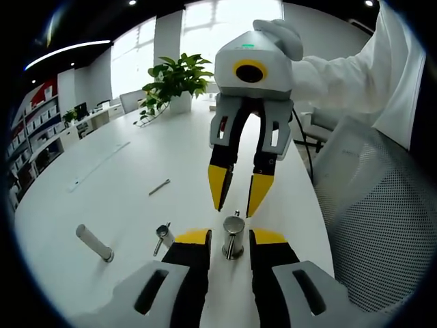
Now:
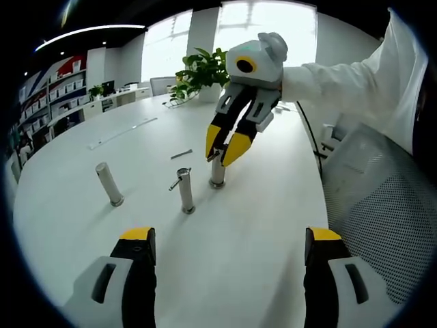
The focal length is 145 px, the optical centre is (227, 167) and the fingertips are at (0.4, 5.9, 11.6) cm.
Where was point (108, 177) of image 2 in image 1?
[91, 237]
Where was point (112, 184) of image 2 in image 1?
[96, 242]
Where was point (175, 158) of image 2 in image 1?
[153, 194]
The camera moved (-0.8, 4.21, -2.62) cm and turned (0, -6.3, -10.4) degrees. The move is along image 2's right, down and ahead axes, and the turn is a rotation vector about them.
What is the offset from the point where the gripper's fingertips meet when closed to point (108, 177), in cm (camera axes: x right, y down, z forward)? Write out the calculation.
Match in image 1: (91, 237)
Lens distortion: too large to triangulate
Depth by eye ≈ 14.2 cm
Right of the camera ≈ -15.5 cm
Down from the camera ≈ 1.3 cm
Offset = (right, down, depth) − fingertips = (-15.5, 1.3, 14.2) − (0.4, 5.9, 11.6) = (-15.9, -4.6, 2.6) cm
Is that point where the fingertips would close? no
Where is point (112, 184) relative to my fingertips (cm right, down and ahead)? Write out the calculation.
Match in image 1: (96, 242)
Lens distortion: too large to triangulate
Depth by eye ≈ 15.0 cm
Right of the camera ≈ -15.7 cm
Down from the camera ≈ 2.4 cm
Offset = (right, down, depth) − fingertips = (-15.7, 2.4, 15.0) − (0.4, 5.9, 11.6) = (-16.1, -3.5, 3.4) cm
Is that point where the fingertips would close? no
